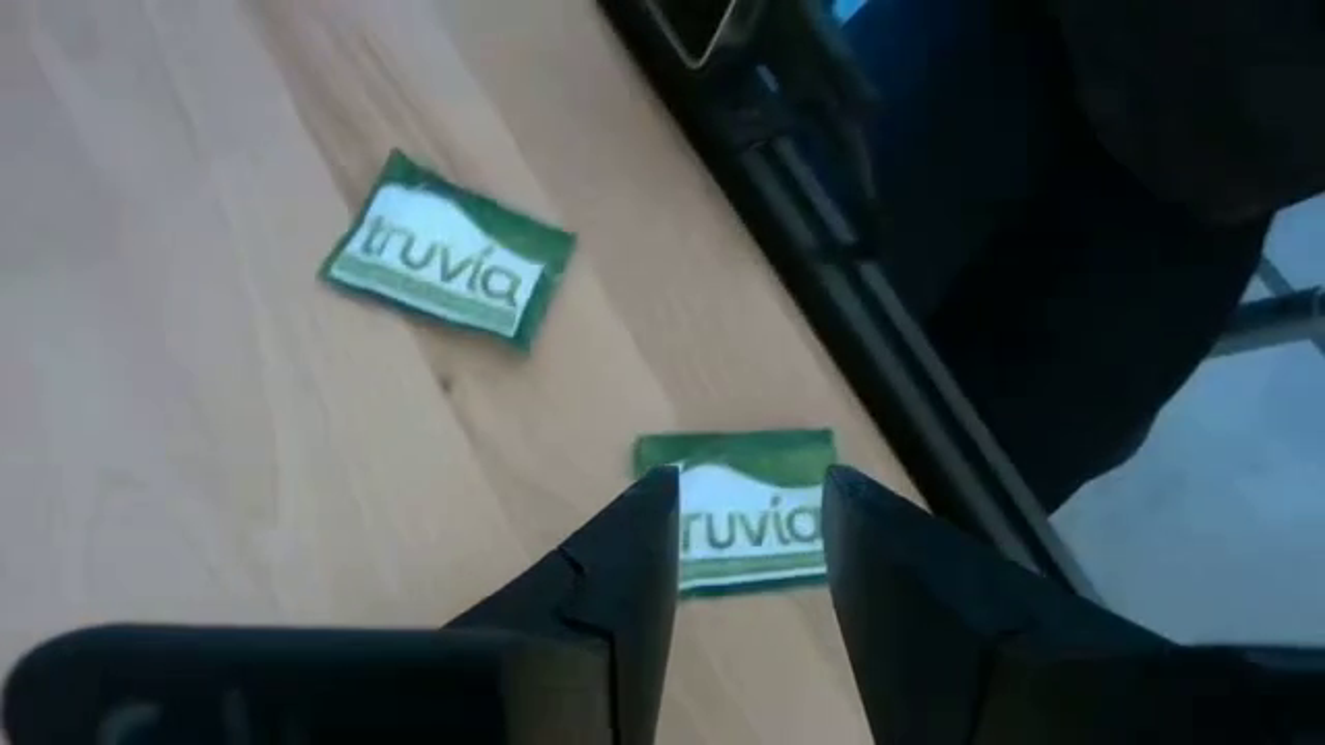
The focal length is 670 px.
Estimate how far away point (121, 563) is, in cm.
12.9
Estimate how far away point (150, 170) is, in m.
0.16
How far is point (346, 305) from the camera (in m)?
0.16
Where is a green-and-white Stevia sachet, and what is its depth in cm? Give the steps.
Location: (444, 251)
Endpoints: (360, 213), (547, 303)
Size in pixels = √((547 − 360)² + (303 − 213)²) = 208 px
Physical size ≈ 5.0 cm
Depth = focal length × physical size / size in pixels = 670 × 5.0 / 208 = 16.1 cm
